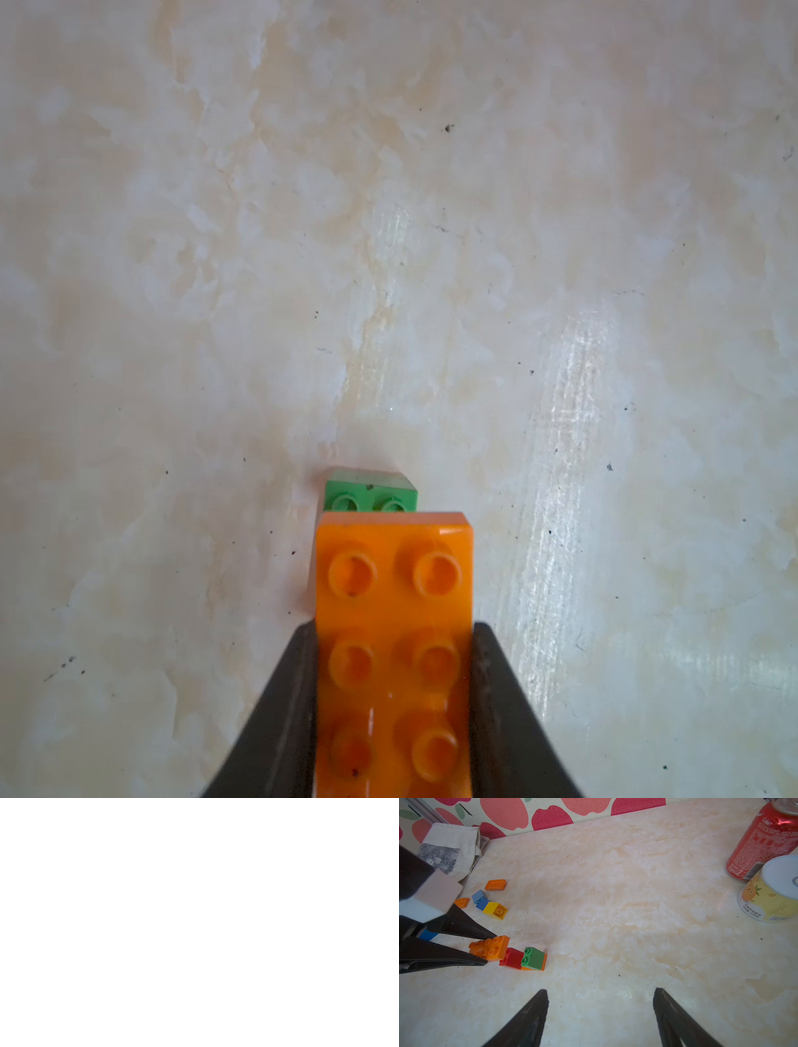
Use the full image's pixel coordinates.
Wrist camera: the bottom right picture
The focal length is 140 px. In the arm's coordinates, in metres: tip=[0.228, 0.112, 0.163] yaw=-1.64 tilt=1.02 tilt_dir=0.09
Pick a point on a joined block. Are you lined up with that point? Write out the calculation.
Joined block: at (524, 958)
Where the gripper would land, going straight down: (622, 1003)
Error right in the picture ≈ -0.166 m
Error up in the picture ≈ 0.062 m
Picture right, in the arm's axes = (cos(yaw), sin(yaw)) = (cos(-1.64), sin(-1.64)) = (-0.069, -0.998)
Picture up, in the arm's axes = (-sin(yaw), cos(yaw)) = (0.998, -0.069)
Move = error right × picture right + error up × picture up = -0.166 × (-0.069, -0.998) + 0.062 × (0.998, -0.069) = (0.073, 0.161) m
Goal = tip + move = (0.228, 0.112) + (0.073, 0.161) = (0.301, 0.273) m
Distance to move = √(0.073² + 0.161²) = 0.177 m
Lined up (within 0.02 m)? 0.177 ≥ 0.02, so no
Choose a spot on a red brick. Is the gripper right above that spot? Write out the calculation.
Red brick: at (511, 958)
Where the gripper would land, going straight down: (622, 1003)
Error right in the picture ≈ -0.187 m
Error up in the picture ≈ 0.060 m
Picture right, in the arm's axes = (cos(yaw), sin(yaw)) = (cos(-1.64), sin(-1.64)) = (-0.069, -0.998)
Picture up, in the arm's axes = (-sin(yaw), cos(yaw)) = (0.998, -0.069)
Move = error right × picture right + error up × picture up = -0.187 × (-0.069, -0.998) + 0.060 × (0.998, -0.069) = (0.073, 0.182) m
Goal = tip + move = (0.228, 0.112) + (0.073, 0.182) = (0.301, 0.294) m
Distance to move = √(0.073² + 0.182²) = 0.196 m
Lined up (within 0.02 m)? 0.196 ≥ 0.02, so no
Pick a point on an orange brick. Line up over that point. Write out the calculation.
Orange brick: at (489, 948)
Where the gripper would land, going straight down: (622, 1003)
Error right in the picture ≈ -0.157 m
Error up in the picture ≈ 0.054 m
Picture right, in the arm's axes = (cos(yaw), sin(yaw)) = (cos(-1.64), sin(-1.64)) = (-0.069, -0.998)
Picture up, in the arm's axes = (-sin(yaw), cos(yaw)) = (0.998, -0.069)
Move = error right × picture right + error up × picture up = -0.157 × (-0.069, -0.998) + 0.054 × (0.998, -0.069) = (0.065, 0.153) m
Goal = tip + move = (0.228, 0.112) + (0.065, 0.153) = (0.293, 0.265) m
Distance to move = √(0.065² + 0.153²) = 0.166 m
Lined up before the move (within 0.02 m)? 0.166 ≥ 0.02, so no
